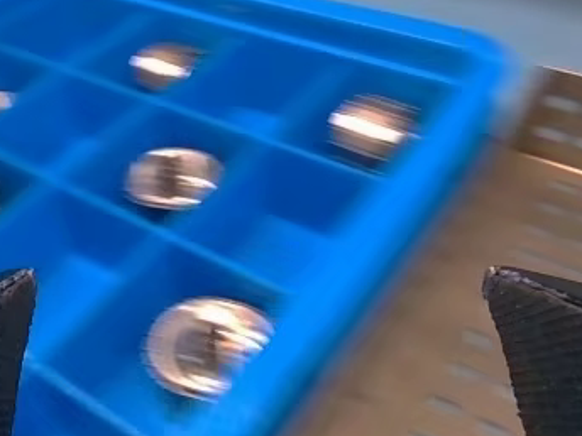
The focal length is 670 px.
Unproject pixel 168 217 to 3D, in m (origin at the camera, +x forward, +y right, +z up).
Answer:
(0.244, -0.045, 0.000)

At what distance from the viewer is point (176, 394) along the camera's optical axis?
0.194 metres

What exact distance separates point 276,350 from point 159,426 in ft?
0.184

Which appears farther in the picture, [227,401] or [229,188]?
[229,188]

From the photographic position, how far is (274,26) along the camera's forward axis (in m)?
0.289

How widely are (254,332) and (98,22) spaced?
207 millimetres

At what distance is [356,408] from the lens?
20.7 centimetres

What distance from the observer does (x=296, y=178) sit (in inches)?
9.62

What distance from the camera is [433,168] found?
207 millimetres

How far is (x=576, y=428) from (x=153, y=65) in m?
0.244

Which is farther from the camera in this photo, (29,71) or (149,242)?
(29,71)

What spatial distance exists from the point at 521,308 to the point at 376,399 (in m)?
0.119

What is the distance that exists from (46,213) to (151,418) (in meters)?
0.085

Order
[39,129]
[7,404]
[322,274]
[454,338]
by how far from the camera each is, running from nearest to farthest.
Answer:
1. [7,404]
2. [322,274]
3. [454,338]
4. [39,129]

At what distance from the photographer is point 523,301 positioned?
3.85 inches

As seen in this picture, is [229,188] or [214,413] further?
[229,188]

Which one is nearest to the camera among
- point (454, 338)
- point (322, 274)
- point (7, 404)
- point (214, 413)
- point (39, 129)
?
point (7, 404)

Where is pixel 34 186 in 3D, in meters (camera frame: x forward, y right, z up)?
(0.234, -0.093, 0.011)

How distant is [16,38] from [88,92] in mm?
66

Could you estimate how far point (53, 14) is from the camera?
32.8cm

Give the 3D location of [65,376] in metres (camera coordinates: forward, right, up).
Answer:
(0.183, -0.064, -0.045)

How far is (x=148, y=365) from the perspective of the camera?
0.672 ft

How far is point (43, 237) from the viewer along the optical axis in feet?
0.756
